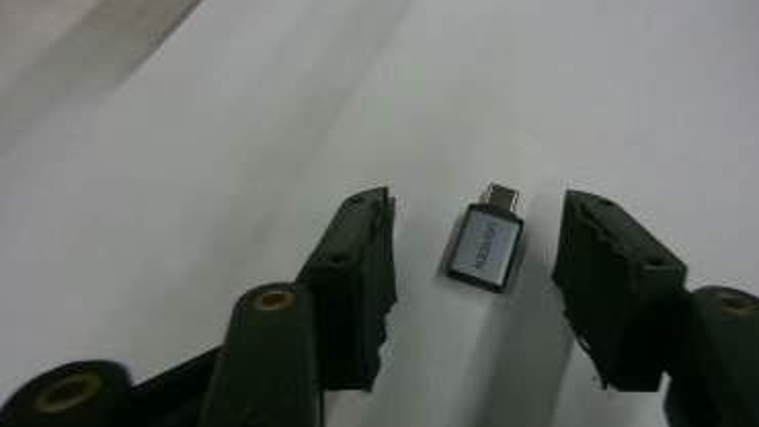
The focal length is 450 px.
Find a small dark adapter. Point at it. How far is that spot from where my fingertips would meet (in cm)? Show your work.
Where the fingertips would meet: pixel (472, 241), depth ≈ 11.4 cm
Small dark adapter: pixel (481, 257), depth ≈ 10.4 cm
Ahead = object depth − fingertip depth = 10.4 − 11.4 = -1.0 cm
Right of the fingertips ≈ 0.1 cm
Down from the fingertips ≈ 0.3 cm
Straight-line distance = √(ahead² + right² + down²) = √((-1.0)² + 0.1² + 0.3²) = 1.0 cm
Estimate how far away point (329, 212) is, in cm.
11.4
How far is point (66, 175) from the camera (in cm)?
11.8
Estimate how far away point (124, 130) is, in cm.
12.4
